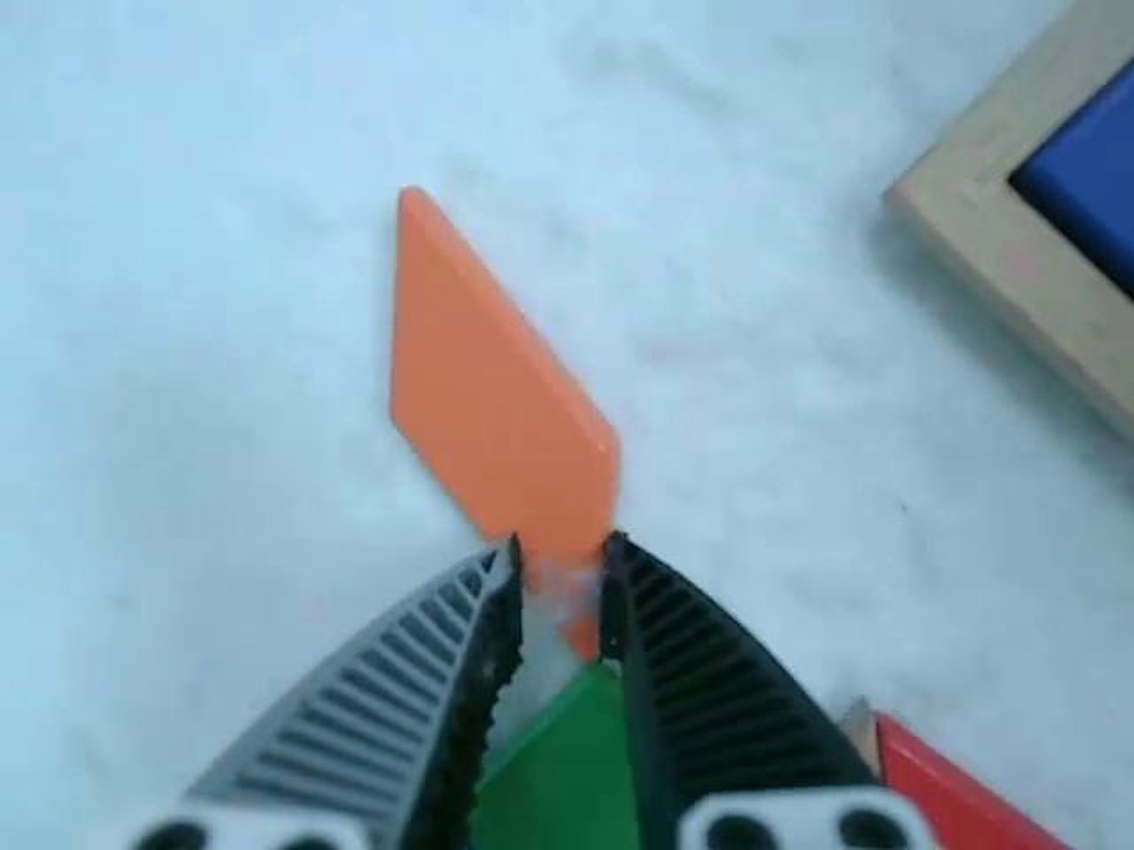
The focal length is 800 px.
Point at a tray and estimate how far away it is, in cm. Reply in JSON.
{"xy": [993, 231], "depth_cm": 10.2}
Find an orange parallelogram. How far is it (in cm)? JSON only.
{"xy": [493, 394], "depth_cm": 11.7}
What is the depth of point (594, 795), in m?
0.12
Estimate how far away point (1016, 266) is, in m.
0.10
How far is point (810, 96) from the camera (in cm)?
10.9
